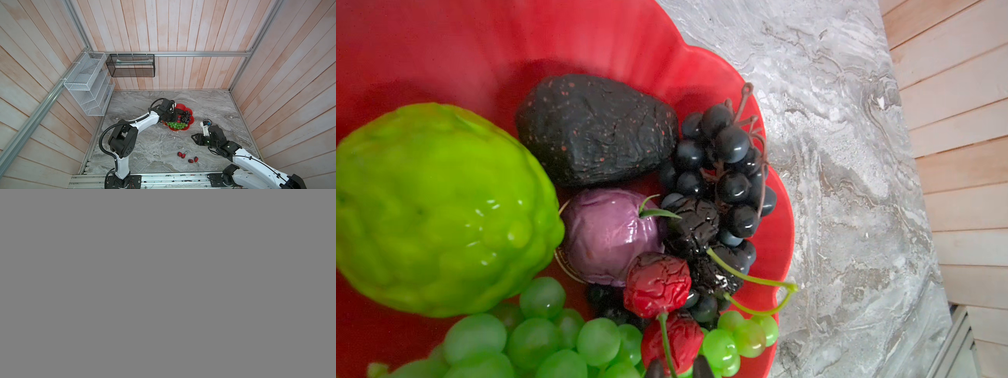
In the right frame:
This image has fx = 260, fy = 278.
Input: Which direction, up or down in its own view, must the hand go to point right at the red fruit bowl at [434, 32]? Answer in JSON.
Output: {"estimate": "up"}
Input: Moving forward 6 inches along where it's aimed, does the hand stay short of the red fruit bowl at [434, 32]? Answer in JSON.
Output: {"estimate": false}
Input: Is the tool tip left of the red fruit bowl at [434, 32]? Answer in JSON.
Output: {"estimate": false}
